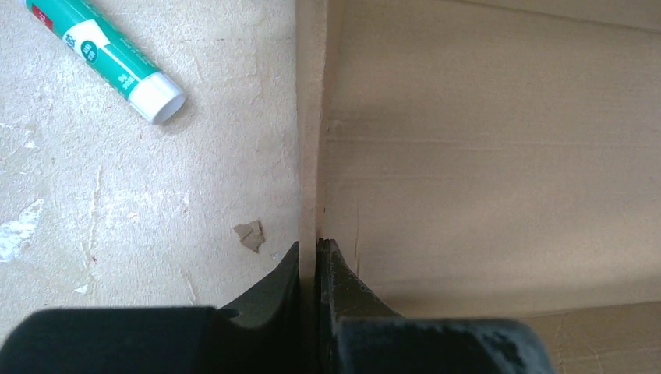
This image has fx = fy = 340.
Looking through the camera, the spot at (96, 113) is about 145 mm away.
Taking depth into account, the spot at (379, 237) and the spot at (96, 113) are 143 mm apart.
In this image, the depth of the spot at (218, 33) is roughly 158 mm.
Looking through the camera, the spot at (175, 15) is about 152 mm away.
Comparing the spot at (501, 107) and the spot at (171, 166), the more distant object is the spot at (501, 107).
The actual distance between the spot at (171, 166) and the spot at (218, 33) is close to 66 mm.
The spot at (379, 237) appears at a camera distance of 174 mm.
